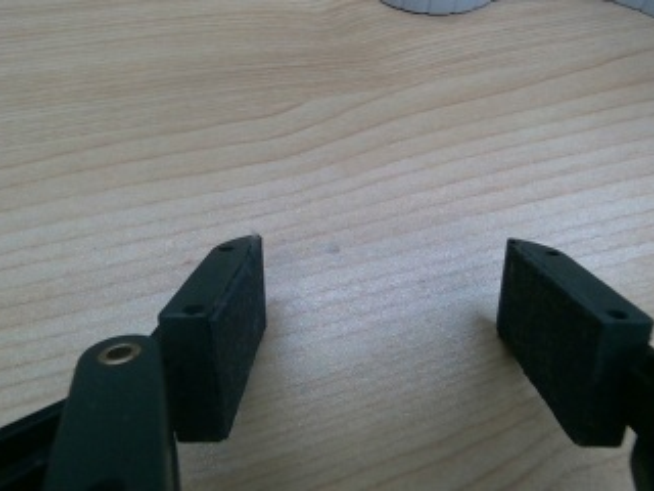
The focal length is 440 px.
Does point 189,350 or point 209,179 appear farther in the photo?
point 209,179

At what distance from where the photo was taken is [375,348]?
148 mm

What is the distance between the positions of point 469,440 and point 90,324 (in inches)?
4.96

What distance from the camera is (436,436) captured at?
0.14 metres

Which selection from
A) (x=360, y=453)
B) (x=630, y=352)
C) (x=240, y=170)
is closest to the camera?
(x=630, y=352)

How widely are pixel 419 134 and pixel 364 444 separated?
0.13m

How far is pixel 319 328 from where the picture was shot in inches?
5.80

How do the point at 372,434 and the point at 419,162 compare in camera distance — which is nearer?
the point at 372,434

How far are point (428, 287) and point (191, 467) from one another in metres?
0.10

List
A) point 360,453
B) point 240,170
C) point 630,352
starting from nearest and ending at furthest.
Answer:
point 630,352 < point 360,453 < point 240,170

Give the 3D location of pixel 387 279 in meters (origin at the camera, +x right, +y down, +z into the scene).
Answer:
(0.022, 0.012, 0.162)

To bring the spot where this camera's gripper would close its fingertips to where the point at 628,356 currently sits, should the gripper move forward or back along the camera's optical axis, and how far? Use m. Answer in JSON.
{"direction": "back", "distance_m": 0.039}

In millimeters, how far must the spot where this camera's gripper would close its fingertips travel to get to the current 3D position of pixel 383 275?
51

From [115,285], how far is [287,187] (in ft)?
0.23

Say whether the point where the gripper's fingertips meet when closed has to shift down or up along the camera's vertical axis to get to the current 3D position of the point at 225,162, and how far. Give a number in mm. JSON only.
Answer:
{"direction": "up", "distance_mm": 40}

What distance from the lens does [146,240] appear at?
161mm

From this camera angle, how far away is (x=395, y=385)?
142 millimetres

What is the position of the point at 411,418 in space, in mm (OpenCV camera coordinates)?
(27, 54, 138)

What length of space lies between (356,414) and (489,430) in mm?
42

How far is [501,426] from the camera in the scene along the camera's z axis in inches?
5.20

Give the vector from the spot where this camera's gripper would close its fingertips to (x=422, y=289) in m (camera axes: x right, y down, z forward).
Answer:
(0.021, 0.010, 0.049)

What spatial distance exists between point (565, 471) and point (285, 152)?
14.6cm

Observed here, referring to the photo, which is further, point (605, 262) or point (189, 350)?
point (605, 262)

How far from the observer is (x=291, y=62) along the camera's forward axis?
0.702 ft

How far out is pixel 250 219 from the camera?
0.17 m

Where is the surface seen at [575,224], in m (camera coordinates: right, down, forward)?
(0.105, -0.009, 0.182)

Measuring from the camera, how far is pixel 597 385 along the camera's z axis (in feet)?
0.25
